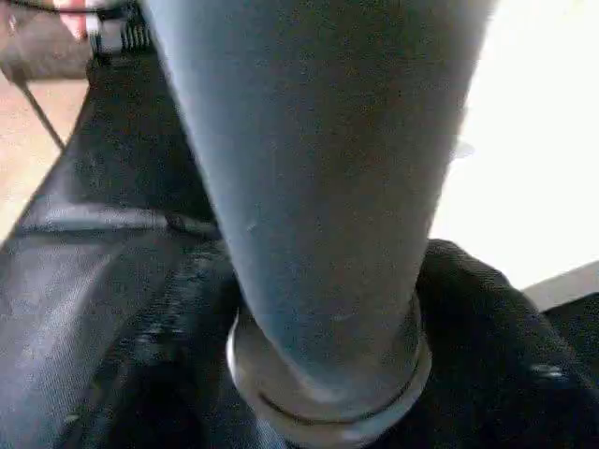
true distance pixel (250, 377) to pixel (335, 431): 2.5 cm
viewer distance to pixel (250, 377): 9.2 cm
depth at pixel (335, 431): 9.2 cm
